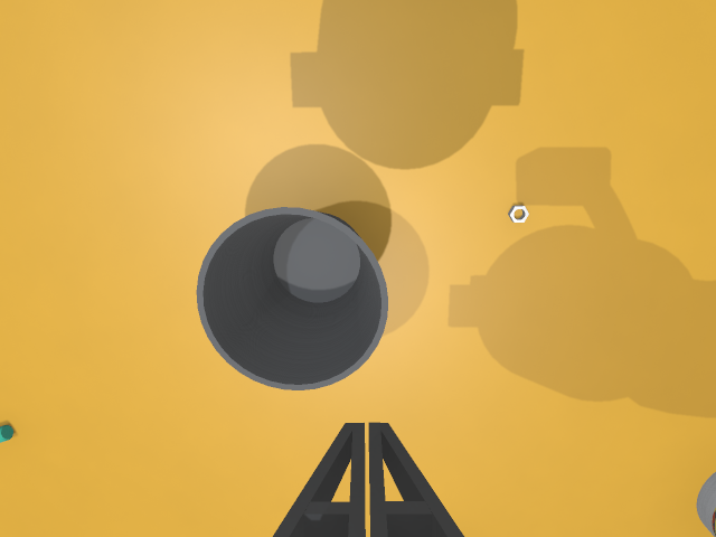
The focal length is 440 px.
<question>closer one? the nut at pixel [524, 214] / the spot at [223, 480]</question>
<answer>the nut at pixel [524, 214]</answer>
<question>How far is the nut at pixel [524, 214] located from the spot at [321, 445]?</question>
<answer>0.21 meters</answer>
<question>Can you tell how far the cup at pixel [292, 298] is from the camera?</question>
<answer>0.28 meters</answer>
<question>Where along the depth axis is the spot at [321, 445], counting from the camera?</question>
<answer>0.31 meters</answer>
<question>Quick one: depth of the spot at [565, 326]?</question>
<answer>0.28 meters</answer>
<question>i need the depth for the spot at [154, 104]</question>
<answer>0.26 meters</answer>
